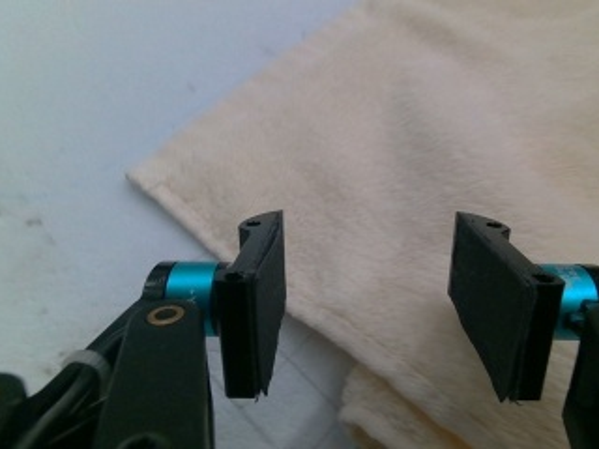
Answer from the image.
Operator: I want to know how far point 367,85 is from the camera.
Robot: Approximately 18.9 cm.
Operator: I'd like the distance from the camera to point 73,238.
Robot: Approximately 15.0 cm.
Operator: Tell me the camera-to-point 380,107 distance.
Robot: Approximately 18.2 cm.
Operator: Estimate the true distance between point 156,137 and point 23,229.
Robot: Approximately 5.8 cm.
